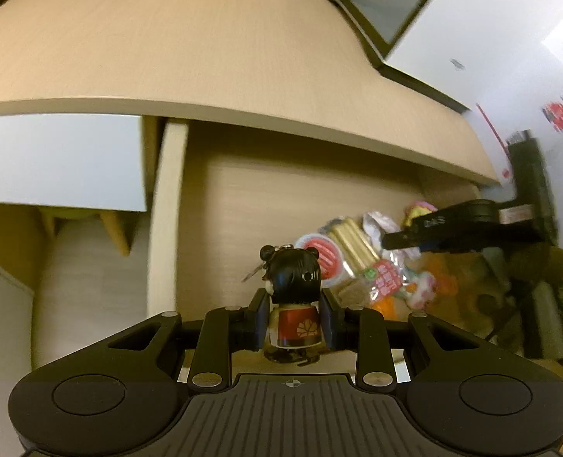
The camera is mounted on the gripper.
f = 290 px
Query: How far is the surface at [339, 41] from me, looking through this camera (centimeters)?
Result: About 35.9 centimeters.
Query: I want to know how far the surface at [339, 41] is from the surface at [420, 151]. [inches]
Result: The distance is about 8.5 inches.
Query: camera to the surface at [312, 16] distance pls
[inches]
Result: Looks like 14.9 inches.
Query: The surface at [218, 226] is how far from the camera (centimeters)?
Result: Looks like 31.2 centimeters.
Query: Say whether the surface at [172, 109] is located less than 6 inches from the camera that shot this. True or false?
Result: false
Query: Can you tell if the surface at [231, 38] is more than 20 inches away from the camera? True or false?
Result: false
